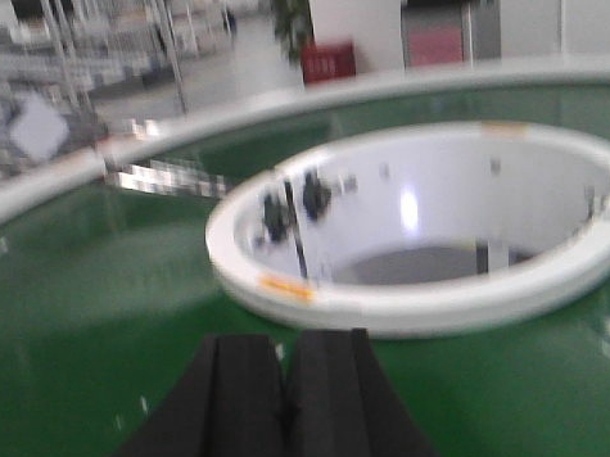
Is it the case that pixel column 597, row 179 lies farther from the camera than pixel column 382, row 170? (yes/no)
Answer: No.
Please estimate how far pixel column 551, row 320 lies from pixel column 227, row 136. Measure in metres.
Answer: 1.004
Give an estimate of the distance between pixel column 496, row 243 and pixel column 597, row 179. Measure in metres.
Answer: 0.296
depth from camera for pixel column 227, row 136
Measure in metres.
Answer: 1.509
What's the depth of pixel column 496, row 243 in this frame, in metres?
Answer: 1.196
